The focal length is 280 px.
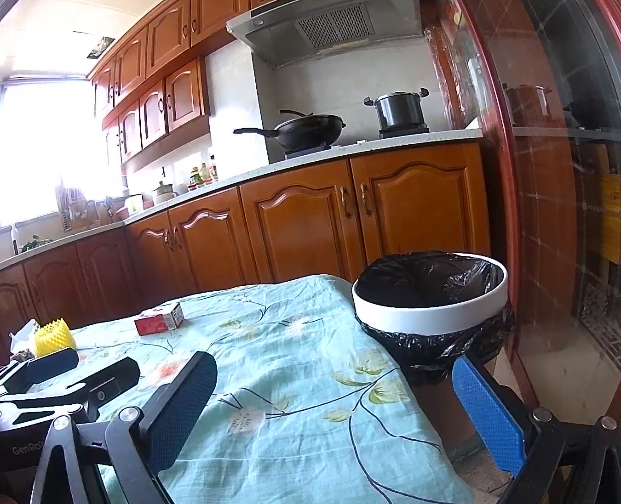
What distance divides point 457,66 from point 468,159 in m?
0.681

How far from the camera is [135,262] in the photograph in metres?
1.436

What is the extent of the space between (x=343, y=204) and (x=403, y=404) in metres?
0.838

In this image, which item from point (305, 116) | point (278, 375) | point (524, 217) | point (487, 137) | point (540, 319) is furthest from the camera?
point (305, 116)

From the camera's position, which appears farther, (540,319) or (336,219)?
(336,219)

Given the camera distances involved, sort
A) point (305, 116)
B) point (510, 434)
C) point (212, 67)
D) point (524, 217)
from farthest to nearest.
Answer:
point (212, 67), point (305, 116), point (524, 217), point (510, 434)

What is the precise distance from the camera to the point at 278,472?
0.444 feet

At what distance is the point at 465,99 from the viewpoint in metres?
1.061

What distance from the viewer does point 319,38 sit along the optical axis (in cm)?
119.4

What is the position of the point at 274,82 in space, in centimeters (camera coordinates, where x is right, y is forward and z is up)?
(-22.2, 142.3, 98.7)

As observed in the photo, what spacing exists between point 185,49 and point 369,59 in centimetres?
102.1

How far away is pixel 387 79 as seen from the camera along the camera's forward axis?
4.123ft

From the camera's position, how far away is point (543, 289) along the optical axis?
0.507 m

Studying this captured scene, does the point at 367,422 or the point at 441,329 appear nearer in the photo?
the point at 367,422

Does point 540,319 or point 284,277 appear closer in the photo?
point 540,319

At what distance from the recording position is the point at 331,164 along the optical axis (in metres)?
0.938

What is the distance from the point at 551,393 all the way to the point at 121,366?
0.749 m

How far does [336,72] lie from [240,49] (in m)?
0.548

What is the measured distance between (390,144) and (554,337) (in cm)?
72.5

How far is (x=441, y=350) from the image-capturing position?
0.774 ft

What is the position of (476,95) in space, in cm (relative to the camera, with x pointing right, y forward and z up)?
(64.9, 87.1, 65.3)

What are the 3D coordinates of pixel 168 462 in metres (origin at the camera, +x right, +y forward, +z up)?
(-0.046, 0.061, -0.063)

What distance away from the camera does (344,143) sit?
142.8cm
